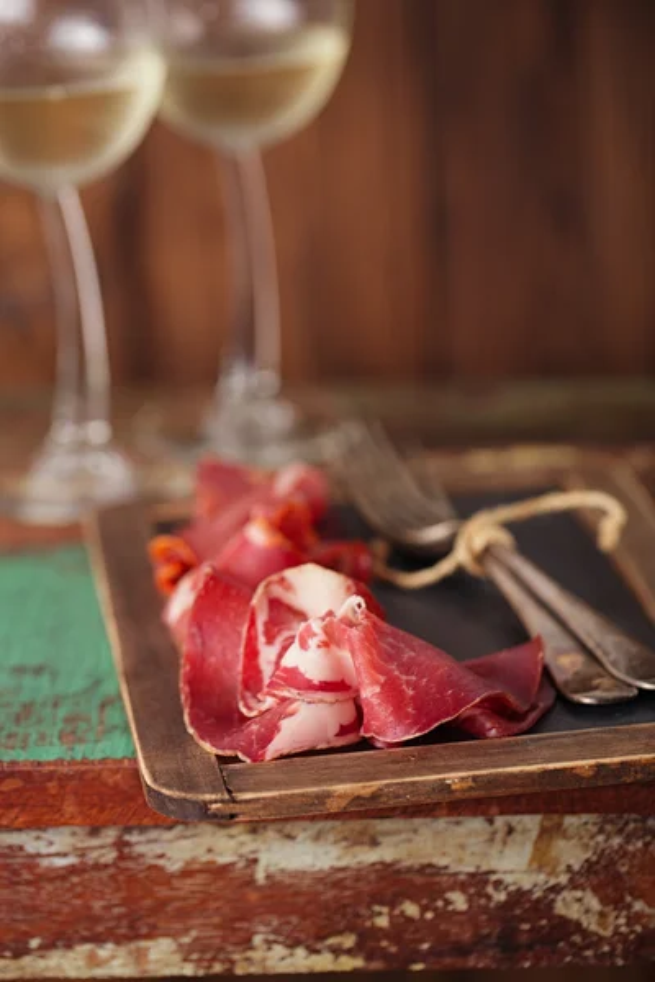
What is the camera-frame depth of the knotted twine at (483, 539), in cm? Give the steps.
Edge pixels: (373, 563), (626, 513)
True size across the line of sight ≈ 12.6 cm
Size in the image = √((626 - 373)² + (563 - 513)²) = 258 px
Focal length ≈ 2620 px
Distance from the camera = focal length · true size / size in the image = 2620 · 12.6 / 258 = 128.0 cm
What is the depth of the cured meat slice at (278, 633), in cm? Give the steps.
Edge pixels: (313, 563), (313, 696)
True size across the line of sight ≈ 5.9 cm
Size in the image = 696 - 563 = 133 px
Distance from the camera = focal length · true size / size in the image = 2620 · 5.9 / 133 = 116.2 cm
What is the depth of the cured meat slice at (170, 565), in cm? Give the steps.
Edge pixels: (167, 534), (167, 597)
True size across the line of sight ≈ 3.0 cm
Size in the image = 597 - 534 = 63 px
Distance from the camera = focal length · true size / size in the image = 2620 · 3.0 / 63 = 124.8 cm
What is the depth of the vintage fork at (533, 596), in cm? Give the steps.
Edge pixels: (333, 431), (650, 690)
True size across the line of sight ≈ 20.1 cm
Size in the image = √((650 - 333)² + (690 - 431)²) = 409 px
Distance from the camera = focal length · true size / size in the image = 2620 · 20.1 / 409 = 128.8 cm
